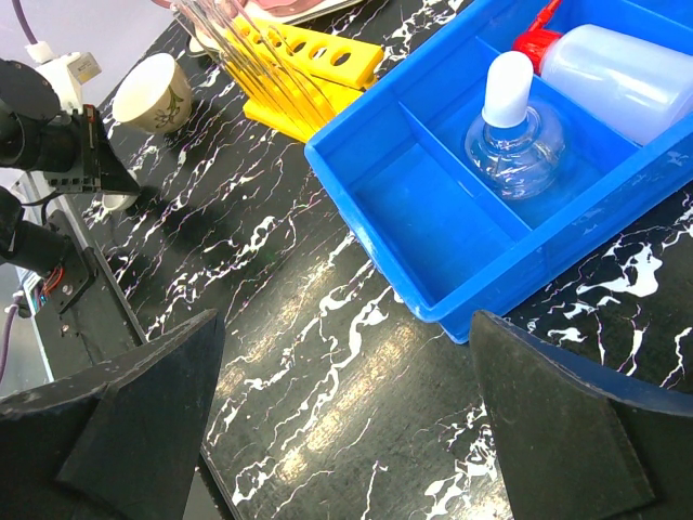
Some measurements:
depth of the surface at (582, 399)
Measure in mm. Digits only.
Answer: 77
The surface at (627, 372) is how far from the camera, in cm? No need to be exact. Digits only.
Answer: 27
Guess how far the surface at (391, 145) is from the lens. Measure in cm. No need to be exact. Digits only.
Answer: 40
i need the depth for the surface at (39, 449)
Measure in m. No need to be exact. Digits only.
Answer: 0.06
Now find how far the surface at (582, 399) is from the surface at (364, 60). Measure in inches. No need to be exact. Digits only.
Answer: 14
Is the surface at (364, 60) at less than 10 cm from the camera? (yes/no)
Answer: no
